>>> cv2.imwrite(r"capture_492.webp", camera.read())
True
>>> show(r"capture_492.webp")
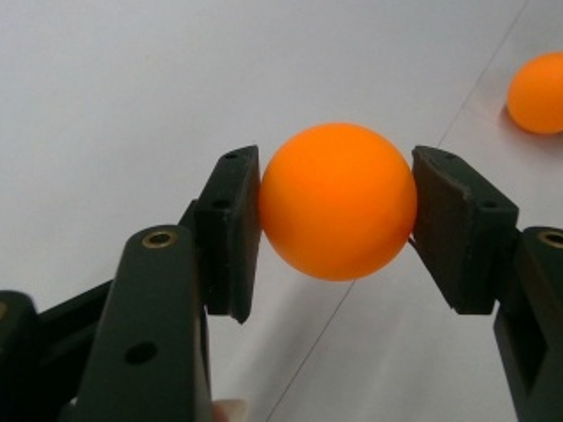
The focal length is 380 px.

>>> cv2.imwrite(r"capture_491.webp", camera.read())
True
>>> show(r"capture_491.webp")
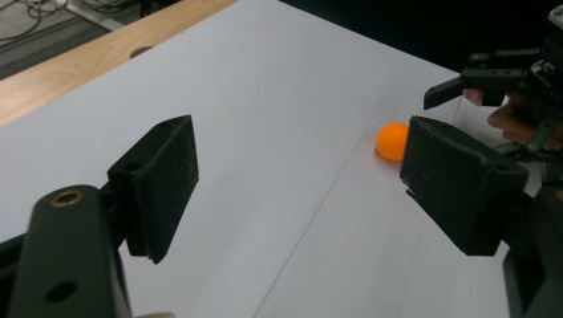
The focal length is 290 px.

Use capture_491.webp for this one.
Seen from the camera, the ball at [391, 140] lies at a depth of 12 in.
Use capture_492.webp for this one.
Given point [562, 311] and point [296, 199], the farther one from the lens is point [296, 199].
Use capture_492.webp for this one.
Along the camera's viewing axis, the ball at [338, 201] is 3 in out.
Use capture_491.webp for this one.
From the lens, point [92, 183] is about 10 in away.
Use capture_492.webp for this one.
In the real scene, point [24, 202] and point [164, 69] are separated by 4 in, point to point.
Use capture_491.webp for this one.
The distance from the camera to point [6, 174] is 10 in.
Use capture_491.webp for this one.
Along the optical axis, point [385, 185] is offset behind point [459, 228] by 8 in.
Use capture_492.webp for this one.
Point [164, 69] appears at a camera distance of 8 in.
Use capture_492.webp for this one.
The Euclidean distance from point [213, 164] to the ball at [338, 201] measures 4 in.
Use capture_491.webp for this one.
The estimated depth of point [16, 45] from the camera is 55 in.
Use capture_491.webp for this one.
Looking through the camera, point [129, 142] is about 11 in away.
